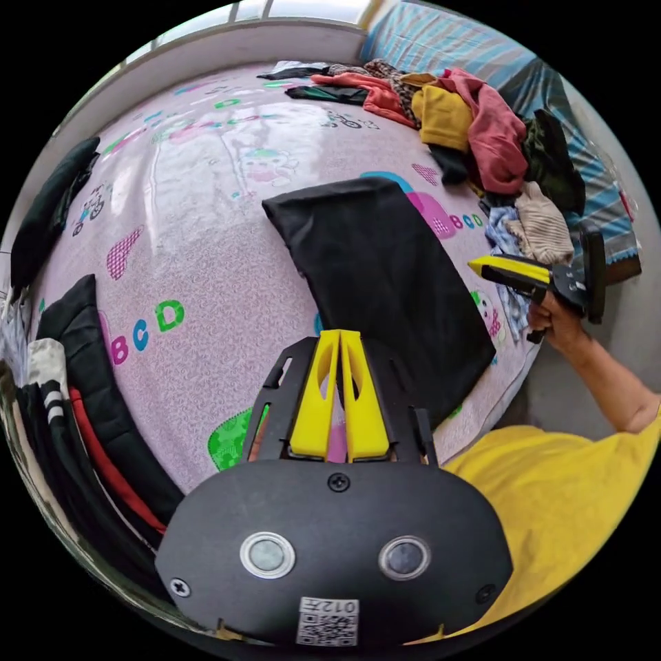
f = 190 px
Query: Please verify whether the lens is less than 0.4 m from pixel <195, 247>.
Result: yes
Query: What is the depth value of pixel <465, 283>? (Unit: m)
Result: About 0.364 m.
